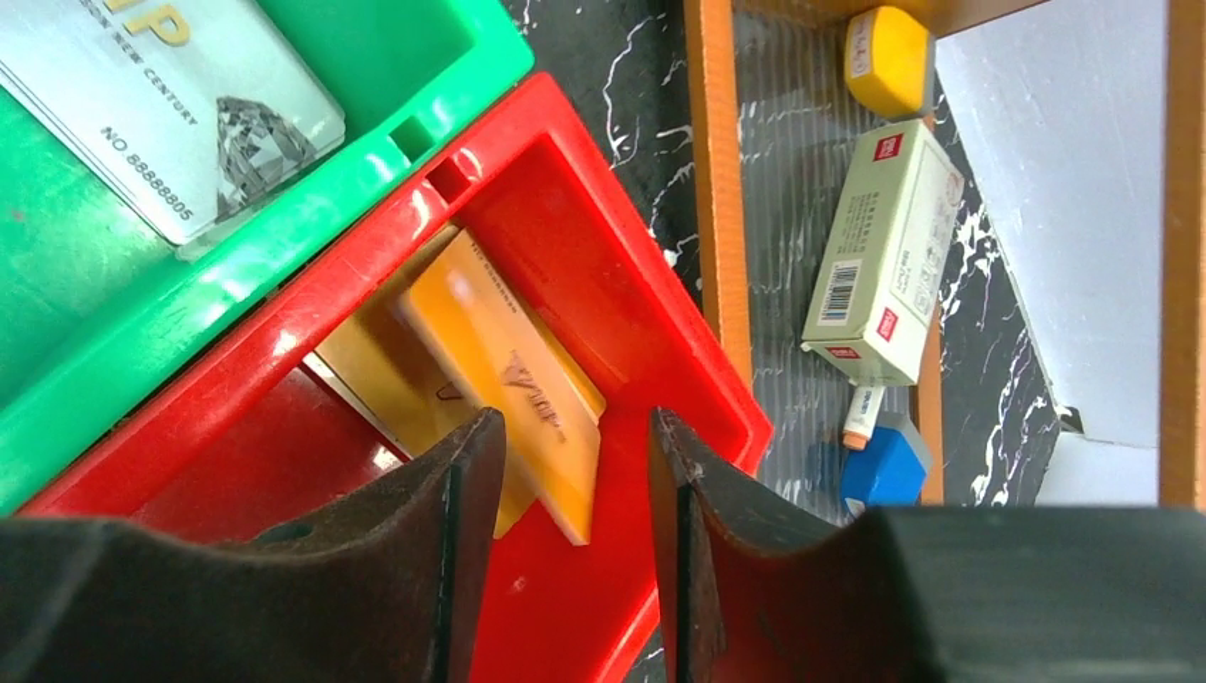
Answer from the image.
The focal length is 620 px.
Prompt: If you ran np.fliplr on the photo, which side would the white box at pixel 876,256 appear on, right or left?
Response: Left.

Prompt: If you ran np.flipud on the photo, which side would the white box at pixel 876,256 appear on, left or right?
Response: Right.

